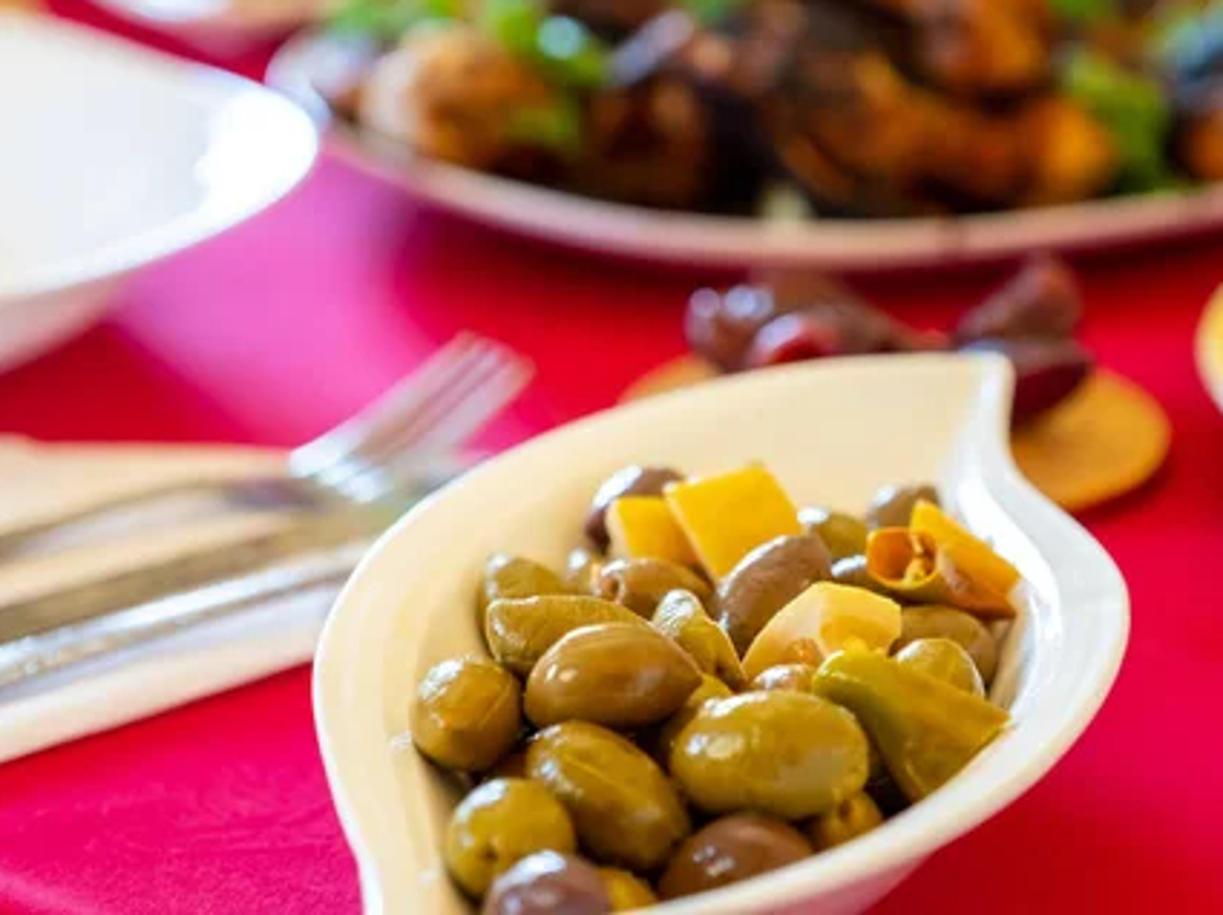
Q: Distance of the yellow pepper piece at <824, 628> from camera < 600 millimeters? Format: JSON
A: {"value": true}
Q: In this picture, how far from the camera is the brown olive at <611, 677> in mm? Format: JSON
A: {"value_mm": 393}
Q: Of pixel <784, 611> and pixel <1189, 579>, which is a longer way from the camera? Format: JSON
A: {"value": "pixel <1189, 579>"}
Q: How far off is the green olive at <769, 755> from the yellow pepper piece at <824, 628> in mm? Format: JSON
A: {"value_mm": 28}
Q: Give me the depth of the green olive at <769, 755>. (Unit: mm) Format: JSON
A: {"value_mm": 382}
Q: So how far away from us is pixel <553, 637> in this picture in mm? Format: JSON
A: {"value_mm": 407}
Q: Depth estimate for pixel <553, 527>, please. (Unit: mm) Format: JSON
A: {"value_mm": 449}
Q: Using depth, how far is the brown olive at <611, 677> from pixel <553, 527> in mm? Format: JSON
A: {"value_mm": 59}
